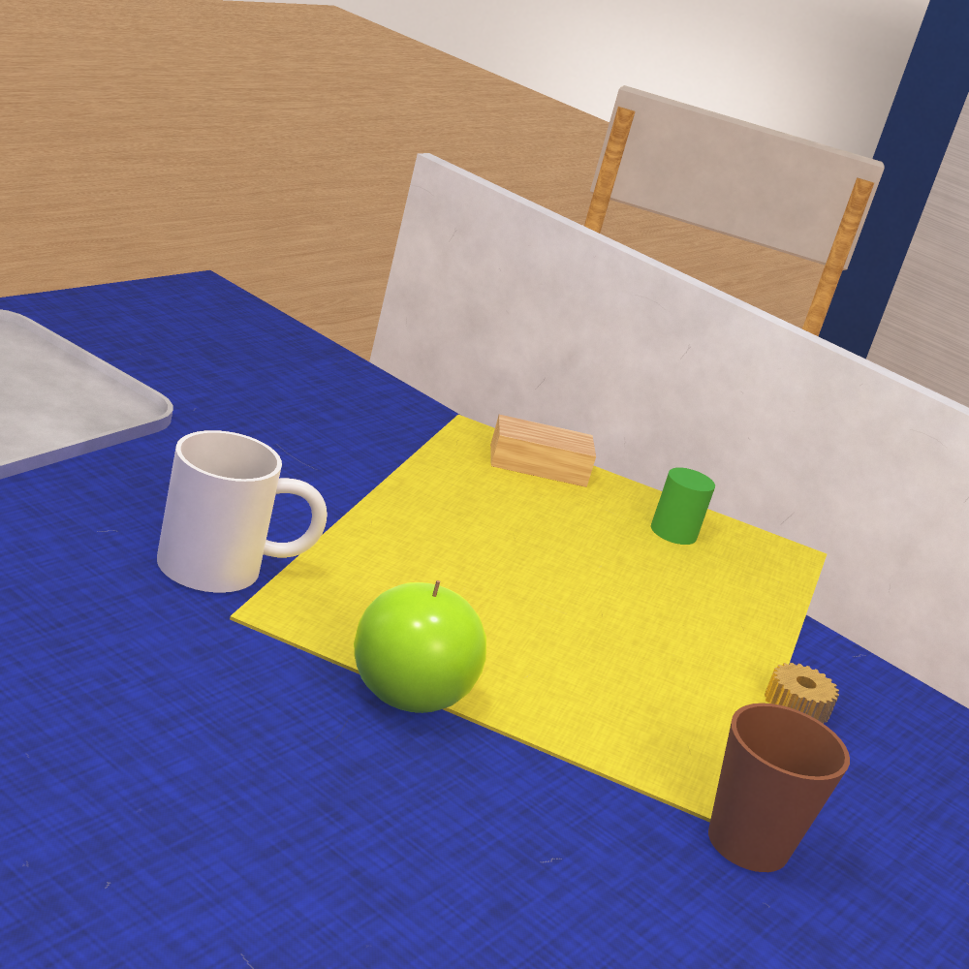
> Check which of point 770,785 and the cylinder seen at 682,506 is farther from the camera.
the cylinder seen at 682,506
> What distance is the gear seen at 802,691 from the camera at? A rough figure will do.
about 104 centimetres
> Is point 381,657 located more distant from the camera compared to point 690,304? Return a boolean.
false
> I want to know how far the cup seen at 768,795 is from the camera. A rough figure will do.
about 85 centimetres
